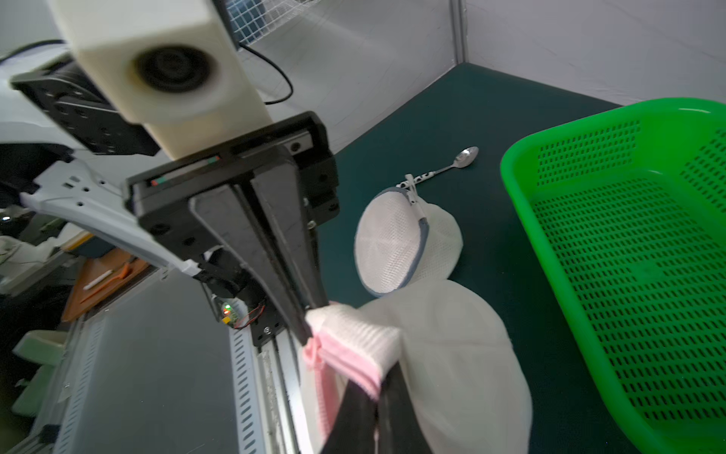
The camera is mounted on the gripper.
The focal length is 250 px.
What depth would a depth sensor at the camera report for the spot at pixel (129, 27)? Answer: The spot at pixel (129, 27) appears at a camera distance of 0.068 m.
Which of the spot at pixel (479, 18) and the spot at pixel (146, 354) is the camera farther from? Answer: Of the pair the spot at pixel (479, 18) and the spot at pixel (146, 354), the one farther out is the spot at pixel (479, 18).
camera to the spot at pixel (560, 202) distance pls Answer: In camera coordinates, the spot at pixel (560, 202) has a depth of 0.415 m.
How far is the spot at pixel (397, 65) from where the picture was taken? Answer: From the lens, the spot at pixel (397, 65) is about 0.694 m away.
